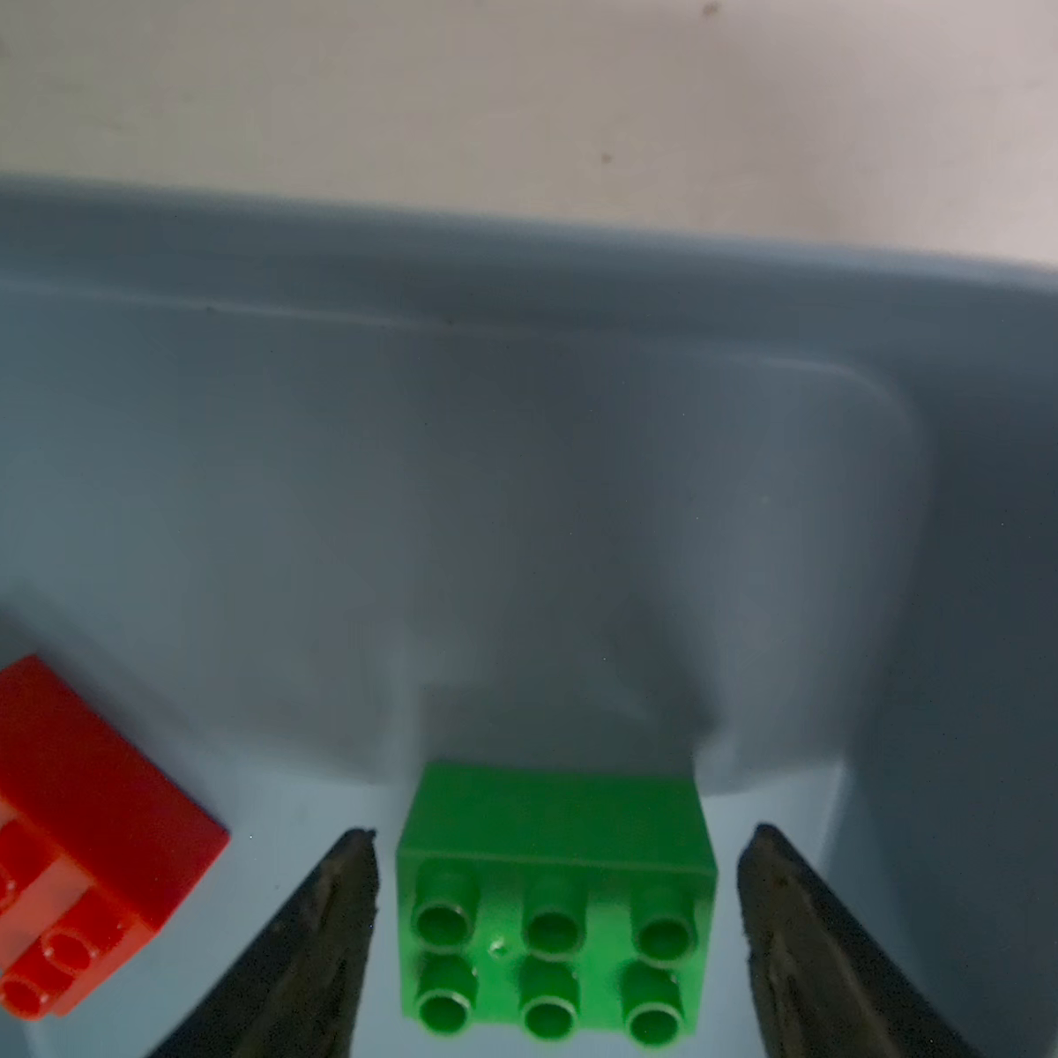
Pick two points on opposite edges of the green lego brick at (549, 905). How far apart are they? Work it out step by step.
Actual size ≈ 4.7 cm
Opposite edges: (398, 895), (712, 916)
Size in pixels = √((712 - 398)² + (916 - 895)²) = 315 px
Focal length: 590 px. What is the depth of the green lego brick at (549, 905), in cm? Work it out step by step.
Depth = focal length × actual size / size in pixels = 590 × 4.7 / 315 = 8.8 cm
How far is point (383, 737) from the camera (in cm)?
10.9
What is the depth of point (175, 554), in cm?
10.1
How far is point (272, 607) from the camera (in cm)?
10.3
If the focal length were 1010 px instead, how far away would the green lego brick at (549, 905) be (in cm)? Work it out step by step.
Depth = focal length × actual size / size in pixels = 1010 × 4.7 / 315 = 15.1 cm
